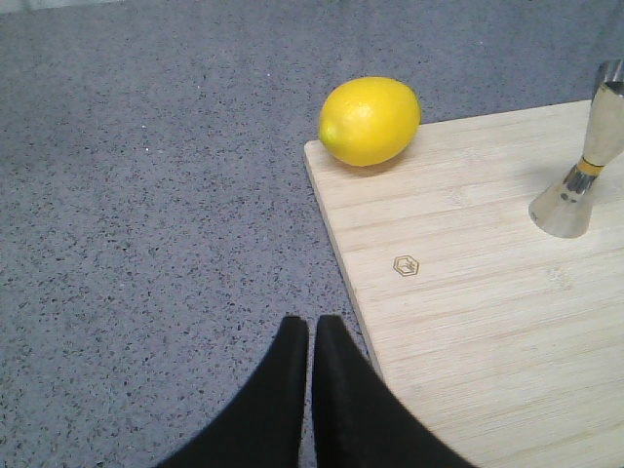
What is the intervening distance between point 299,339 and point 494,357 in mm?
218

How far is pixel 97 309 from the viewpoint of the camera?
31.8 cm

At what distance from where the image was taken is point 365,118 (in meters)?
0.34

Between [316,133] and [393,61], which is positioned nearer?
[316,133]

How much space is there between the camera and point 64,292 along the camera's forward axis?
1.071ft

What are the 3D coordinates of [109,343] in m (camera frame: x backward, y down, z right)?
(-0.303, 0.081, -0.127)

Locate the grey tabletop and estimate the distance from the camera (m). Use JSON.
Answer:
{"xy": [147, 194], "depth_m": 0.387}

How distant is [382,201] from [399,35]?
280 mm

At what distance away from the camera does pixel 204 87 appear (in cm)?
48.2

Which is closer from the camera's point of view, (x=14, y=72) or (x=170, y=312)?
(x=170, y=312)

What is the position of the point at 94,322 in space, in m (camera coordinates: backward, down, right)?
(-0.312, 0.069, -0.141)

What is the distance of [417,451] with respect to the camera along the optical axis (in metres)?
0.06

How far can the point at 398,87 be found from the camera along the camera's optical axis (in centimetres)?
35.3

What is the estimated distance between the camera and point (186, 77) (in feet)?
1.62

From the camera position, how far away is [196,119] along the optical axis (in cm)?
45.0

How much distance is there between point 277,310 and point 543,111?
299 millimetres

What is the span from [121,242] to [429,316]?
0.735 ft
